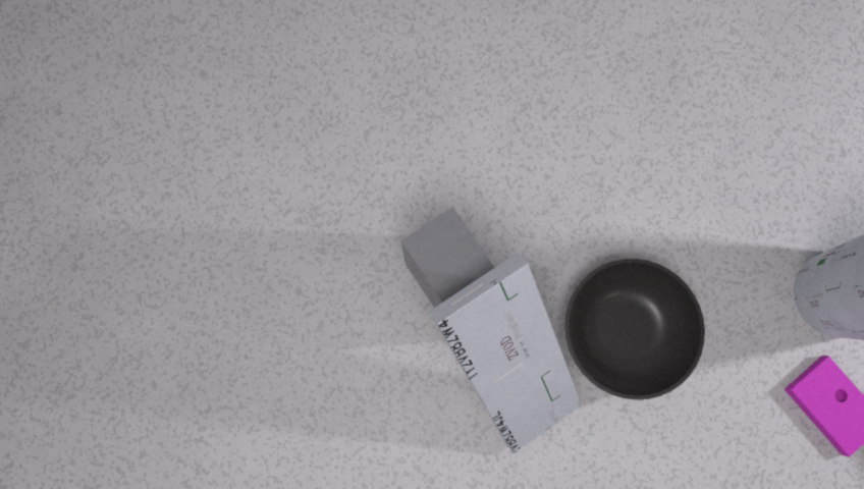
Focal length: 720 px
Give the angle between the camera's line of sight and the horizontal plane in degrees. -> 81°
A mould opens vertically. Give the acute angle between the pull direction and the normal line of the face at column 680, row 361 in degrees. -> 56°
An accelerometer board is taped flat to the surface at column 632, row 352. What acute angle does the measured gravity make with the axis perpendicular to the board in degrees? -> 0°
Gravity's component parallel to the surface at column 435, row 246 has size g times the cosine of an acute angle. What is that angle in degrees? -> 90°
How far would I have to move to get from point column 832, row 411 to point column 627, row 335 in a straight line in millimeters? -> 163 mm
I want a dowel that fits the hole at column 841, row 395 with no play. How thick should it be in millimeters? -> 10 mm
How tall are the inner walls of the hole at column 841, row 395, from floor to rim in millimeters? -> 6 mm
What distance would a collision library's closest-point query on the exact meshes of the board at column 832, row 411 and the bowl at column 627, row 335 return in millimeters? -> 81 mm
